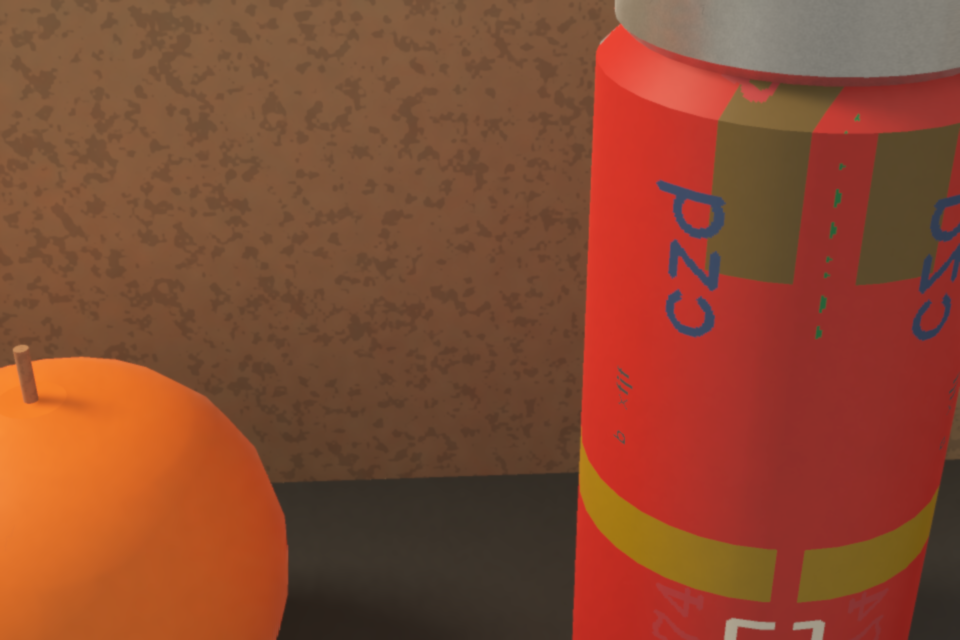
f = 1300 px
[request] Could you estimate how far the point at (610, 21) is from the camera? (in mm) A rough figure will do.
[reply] 276 mm.
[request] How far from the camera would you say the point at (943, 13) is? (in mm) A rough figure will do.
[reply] 172 mm.
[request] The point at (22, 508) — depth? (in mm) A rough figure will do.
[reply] 206 mm.
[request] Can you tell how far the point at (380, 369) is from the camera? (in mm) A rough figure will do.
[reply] 315 mm.
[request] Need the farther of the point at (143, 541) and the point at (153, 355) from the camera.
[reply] The point at (153, 355).
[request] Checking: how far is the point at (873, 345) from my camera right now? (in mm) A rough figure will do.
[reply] 192 mm.
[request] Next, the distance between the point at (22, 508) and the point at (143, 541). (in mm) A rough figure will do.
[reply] 19 mm.
